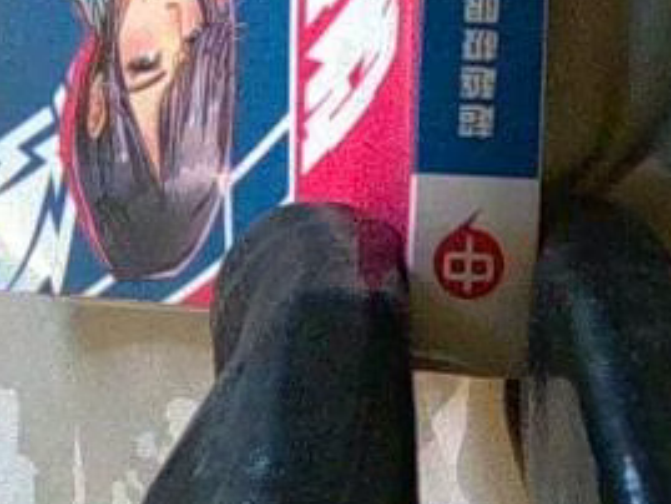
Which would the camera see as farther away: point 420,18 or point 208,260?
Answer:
point 208,260
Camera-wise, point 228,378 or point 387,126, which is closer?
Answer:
point 228,378
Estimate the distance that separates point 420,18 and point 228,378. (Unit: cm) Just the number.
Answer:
3.6
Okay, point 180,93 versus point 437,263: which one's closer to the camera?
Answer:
point 437,263
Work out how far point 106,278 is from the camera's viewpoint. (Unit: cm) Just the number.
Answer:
17.9
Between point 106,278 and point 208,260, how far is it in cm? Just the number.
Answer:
3.5
